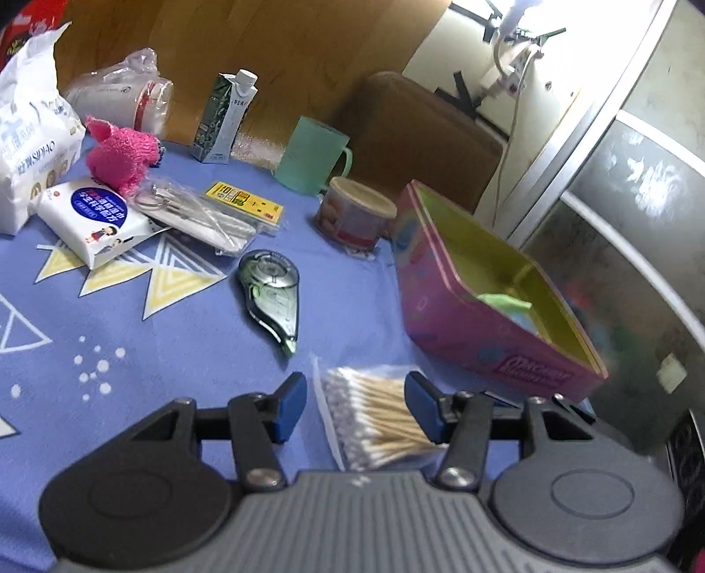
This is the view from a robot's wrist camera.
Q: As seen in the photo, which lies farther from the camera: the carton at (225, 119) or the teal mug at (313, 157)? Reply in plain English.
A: The teal mug is farther.
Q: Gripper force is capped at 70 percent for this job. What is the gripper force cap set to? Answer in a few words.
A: 70 percent
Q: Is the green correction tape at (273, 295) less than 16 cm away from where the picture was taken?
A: no
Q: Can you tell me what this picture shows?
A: A robot gripper reaches over a table with a blue patterned cloth, where a bag of cotton swabs, a pink box and various small household items are laid out.
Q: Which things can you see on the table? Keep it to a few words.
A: Cotton swabs, pink box, green mug, drink carton, pink toy, yellow packet, white packets, tub
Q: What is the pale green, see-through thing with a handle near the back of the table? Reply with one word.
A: Mug
